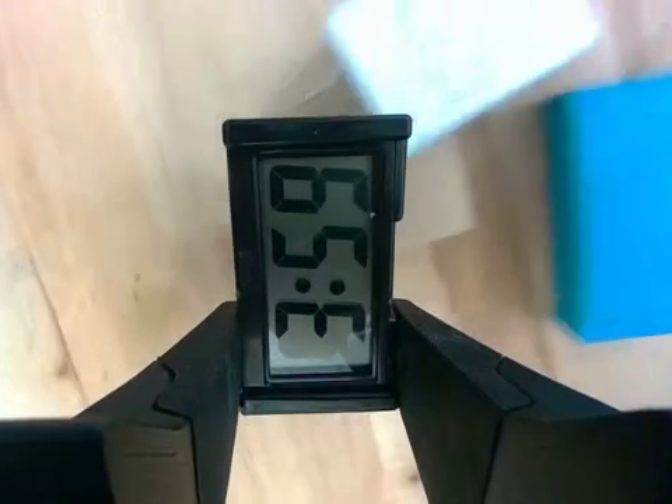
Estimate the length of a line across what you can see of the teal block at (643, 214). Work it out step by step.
True span: about 6.3 cm
Edges: (636, 79), (651, 335)
Apparent span = sqrt((651 - 636)^2 + (335 - 79)^2) = 256 px
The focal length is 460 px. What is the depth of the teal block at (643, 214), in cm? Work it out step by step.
Depth = focal length * true span / apparent span = 460 * 6.3 / 256 = 11.3 cm
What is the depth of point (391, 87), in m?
0.101
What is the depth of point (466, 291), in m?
0.133
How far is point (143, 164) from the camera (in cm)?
13.5
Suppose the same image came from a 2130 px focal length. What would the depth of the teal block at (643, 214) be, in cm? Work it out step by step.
Depth = focal length * true span / apparent span = 2130 * 6.3 / 256 = 52.4 cm
